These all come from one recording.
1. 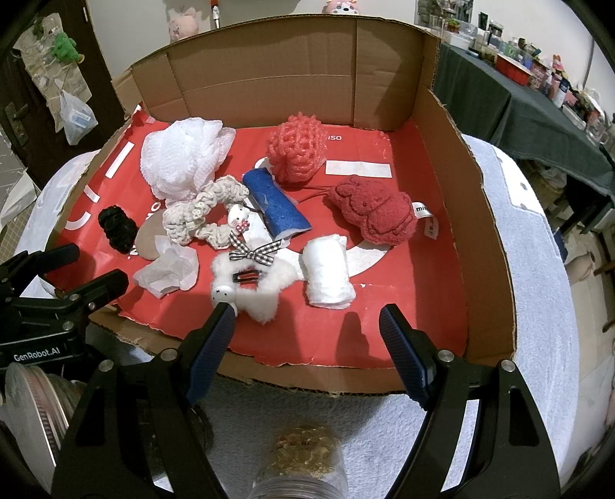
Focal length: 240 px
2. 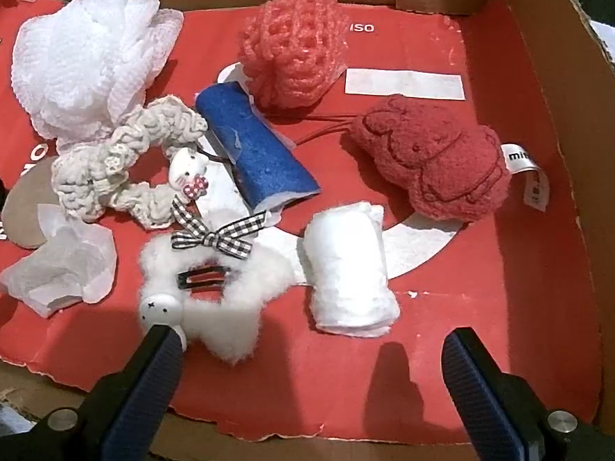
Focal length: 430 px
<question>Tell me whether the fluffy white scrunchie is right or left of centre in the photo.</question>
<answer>Left.</answer>
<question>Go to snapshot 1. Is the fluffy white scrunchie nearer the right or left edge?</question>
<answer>Left.</answer>
